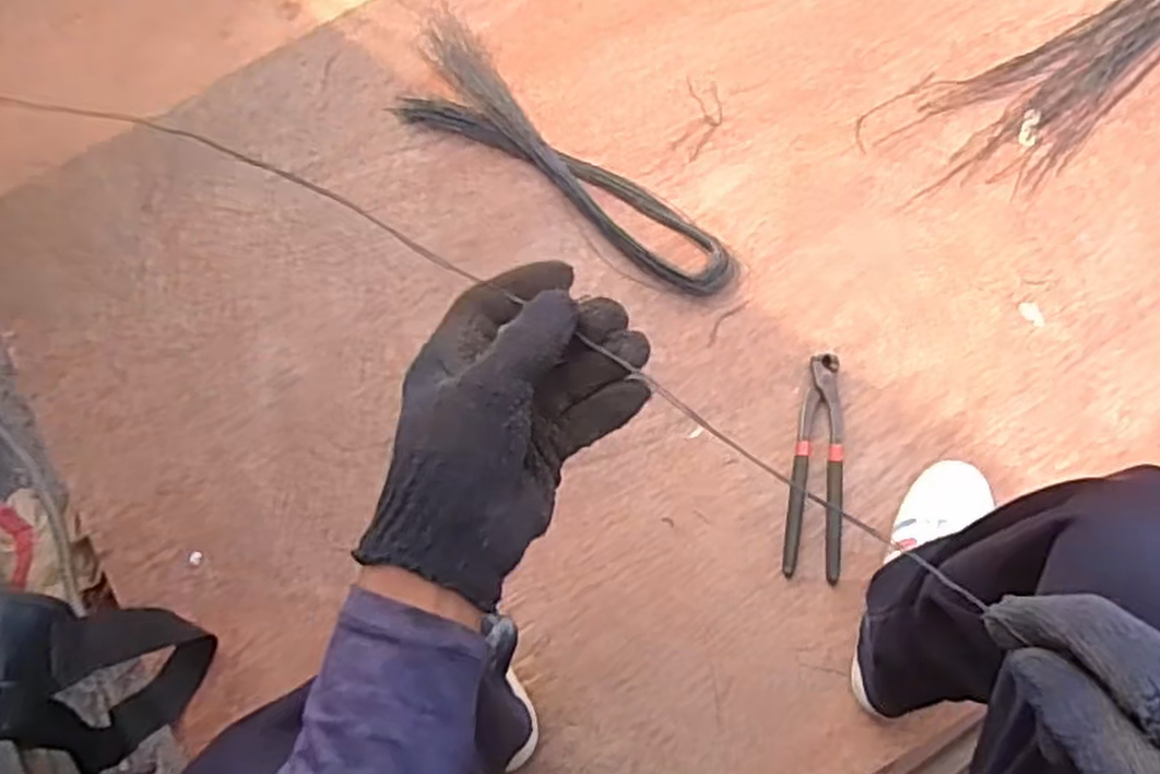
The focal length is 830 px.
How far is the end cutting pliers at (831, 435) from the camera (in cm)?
82.4
